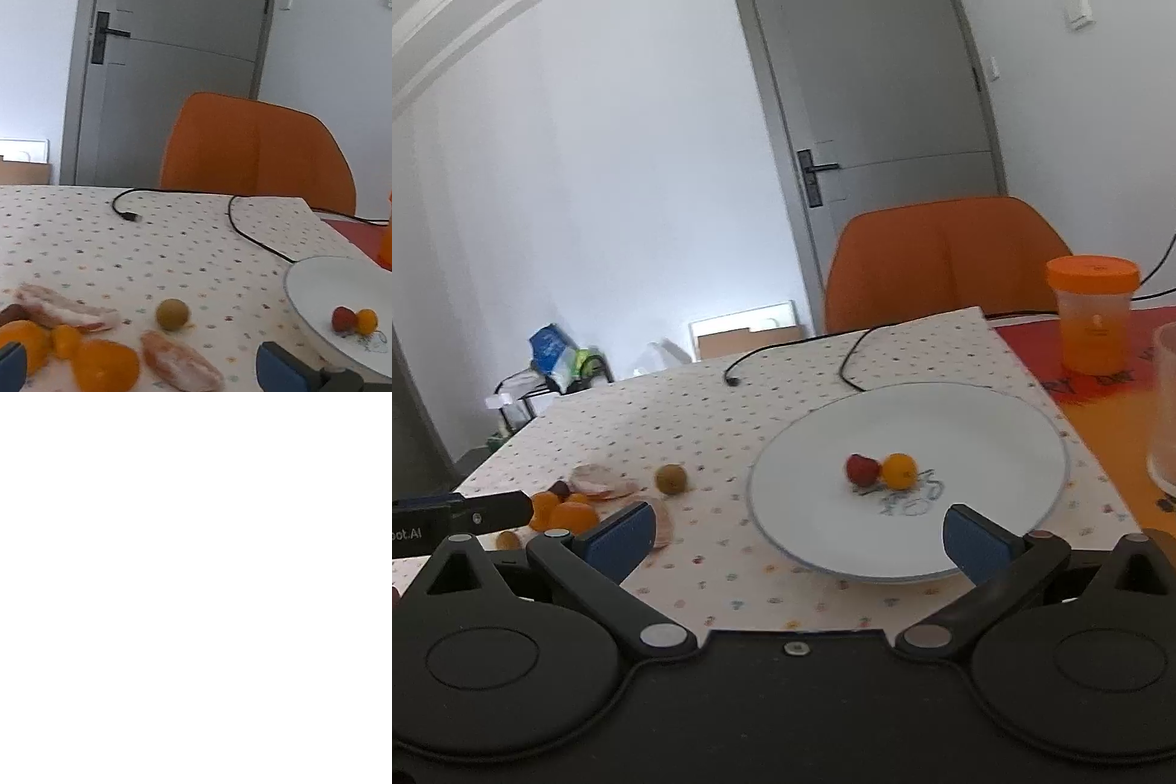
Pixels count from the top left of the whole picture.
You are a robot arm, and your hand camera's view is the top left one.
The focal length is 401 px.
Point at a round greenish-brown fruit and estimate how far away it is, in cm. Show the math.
Location: (173, 314)
Edge pixels: (155, 315), (190, 315)
Apparent size = 190 - 155 = 35 px
Actual size ≈ 2.8 cm
Depth = focal length × actual size / apparent size = 401 × 2.8 / 35 = 32.1 cm
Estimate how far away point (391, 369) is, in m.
0.30
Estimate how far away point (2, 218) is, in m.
0.46
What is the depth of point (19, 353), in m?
0.13
